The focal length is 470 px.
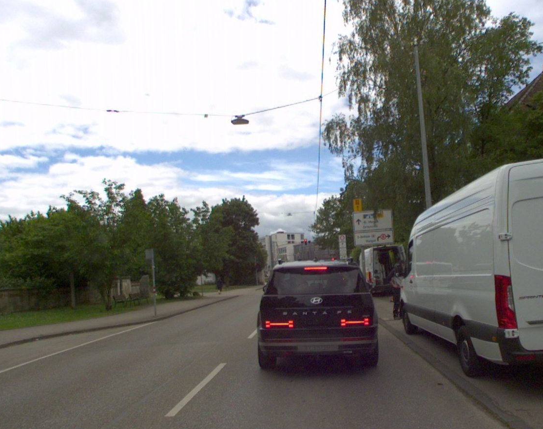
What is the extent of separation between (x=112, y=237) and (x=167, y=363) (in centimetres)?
1702

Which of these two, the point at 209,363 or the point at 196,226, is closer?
the point at 209,363

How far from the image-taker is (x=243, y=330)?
12551mm

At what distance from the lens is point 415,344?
8871 mm

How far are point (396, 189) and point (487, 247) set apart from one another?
52.9 ft

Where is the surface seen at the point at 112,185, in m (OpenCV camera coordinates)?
(-7.69, -1.27, 24.33)

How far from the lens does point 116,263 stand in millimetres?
23741

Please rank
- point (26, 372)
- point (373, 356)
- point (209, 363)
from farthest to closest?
point (26, 372) → point (209, 363) → point (373, 356)

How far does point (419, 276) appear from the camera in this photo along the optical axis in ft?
28.1

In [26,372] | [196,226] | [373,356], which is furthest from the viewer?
[196,226]

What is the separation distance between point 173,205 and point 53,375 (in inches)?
1033

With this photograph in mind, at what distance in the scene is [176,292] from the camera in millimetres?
33970

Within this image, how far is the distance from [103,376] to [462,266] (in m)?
5.79

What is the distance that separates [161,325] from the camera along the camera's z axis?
16.8m

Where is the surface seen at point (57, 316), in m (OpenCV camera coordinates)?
(-10.03, 4.86, 23.01)

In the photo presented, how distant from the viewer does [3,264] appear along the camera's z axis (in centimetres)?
2972

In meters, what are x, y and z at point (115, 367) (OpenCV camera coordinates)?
(-2.75, 2.72, 8.48)

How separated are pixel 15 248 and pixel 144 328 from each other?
17823 millimetres

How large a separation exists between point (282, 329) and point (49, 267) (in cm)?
2478

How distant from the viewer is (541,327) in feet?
15.5

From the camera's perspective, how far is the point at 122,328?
17.2 m

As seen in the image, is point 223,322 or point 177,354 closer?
point 177,354

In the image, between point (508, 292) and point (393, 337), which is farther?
point (393, 337)
